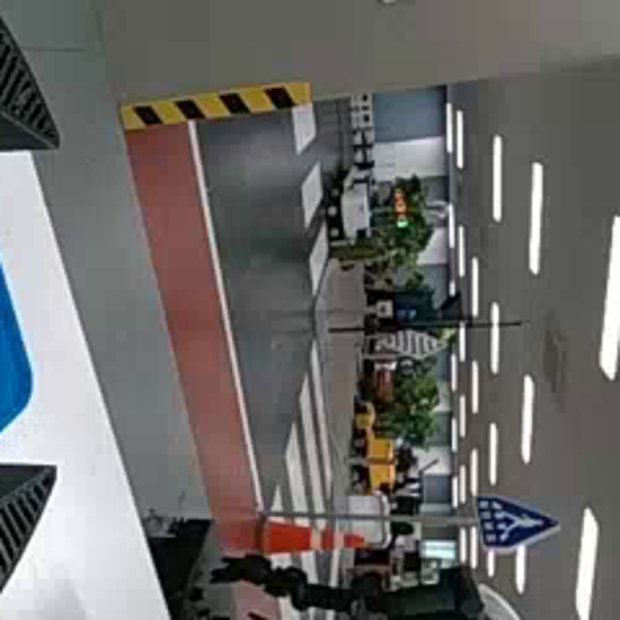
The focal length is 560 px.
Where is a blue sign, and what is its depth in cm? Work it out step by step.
Location: (512, 525)
Opposite edges: (479, 524), (559, 524)
Apparent size = 559 - 479 = 80 px
True size ~ 48.1 cm
Distance from the camera = focal length * true size / apparent size = 560 * 48.1 / 80 = 336.7 cm
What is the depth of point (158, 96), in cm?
227.7
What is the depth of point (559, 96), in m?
5.259
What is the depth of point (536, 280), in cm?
662.7
